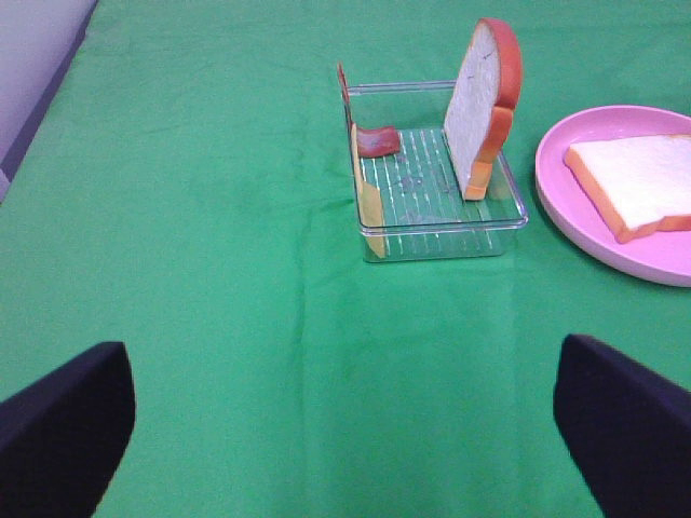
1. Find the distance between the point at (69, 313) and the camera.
approximately 41.3 cm
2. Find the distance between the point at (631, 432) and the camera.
approximately 9.5 cm
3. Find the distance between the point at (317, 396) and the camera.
approximately 37.1 cm
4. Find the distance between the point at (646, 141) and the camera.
approximately 50.5 cm
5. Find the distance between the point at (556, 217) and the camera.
approximately 45.5 cm
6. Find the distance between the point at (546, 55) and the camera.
approximately 65.0 cm
